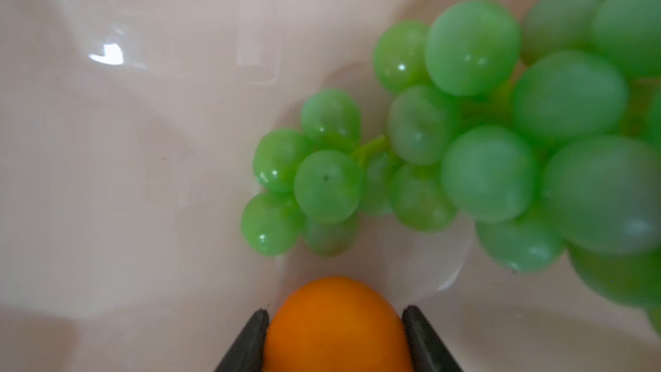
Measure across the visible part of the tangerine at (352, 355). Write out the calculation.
Actual size ≈ 3.8 cm
Endpoints: (263, 355), (410, 355)
Apparent size = 410 − 263 = 147 px
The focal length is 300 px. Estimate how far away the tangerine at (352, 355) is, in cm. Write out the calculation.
Distance = focal length × actual size ÷ apparent size = 300 × 3.8 ÷ 147 = 7.8 cm
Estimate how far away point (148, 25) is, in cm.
7.9
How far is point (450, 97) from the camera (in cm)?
6.6
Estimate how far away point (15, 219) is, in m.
0.07
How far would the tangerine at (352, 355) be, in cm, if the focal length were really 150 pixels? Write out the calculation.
Distance = focal length × actual size ÷ apparent size = 150 × 3.8 ÷ 147 = 3.9 cm
